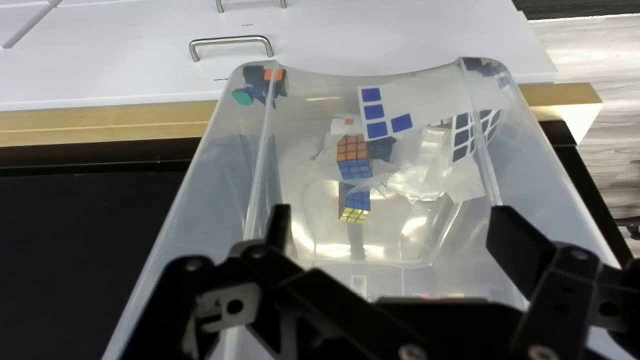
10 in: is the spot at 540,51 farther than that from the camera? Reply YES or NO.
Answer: YES
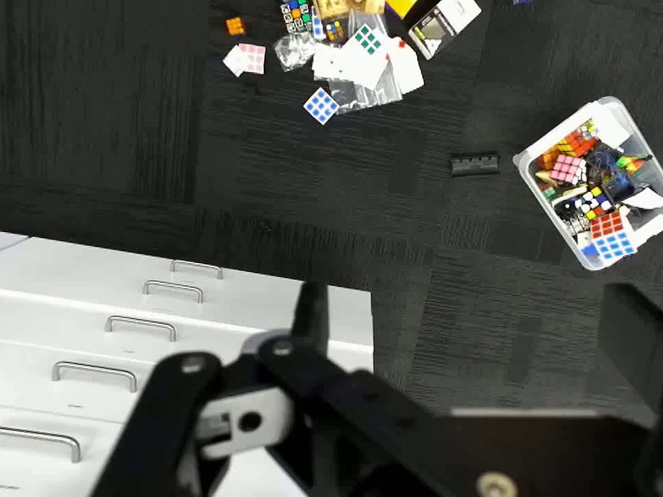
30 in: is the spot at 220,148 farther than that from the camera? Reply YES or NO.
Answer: YES
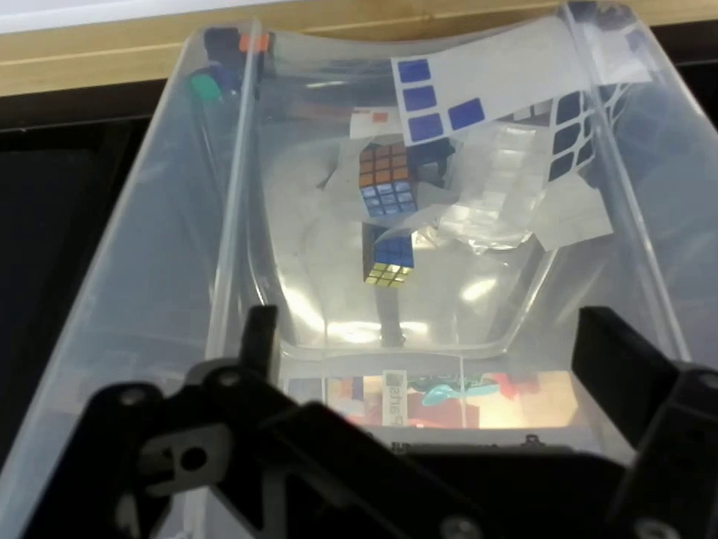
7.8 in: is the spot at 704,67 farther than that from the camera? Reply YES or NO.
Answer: YES
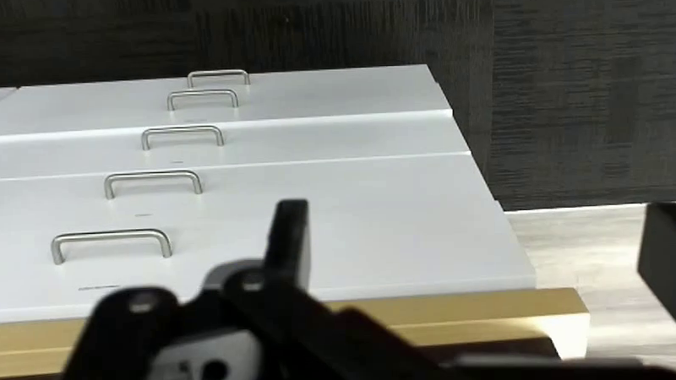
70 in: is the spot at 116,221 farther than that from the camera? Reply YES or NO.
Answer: NO
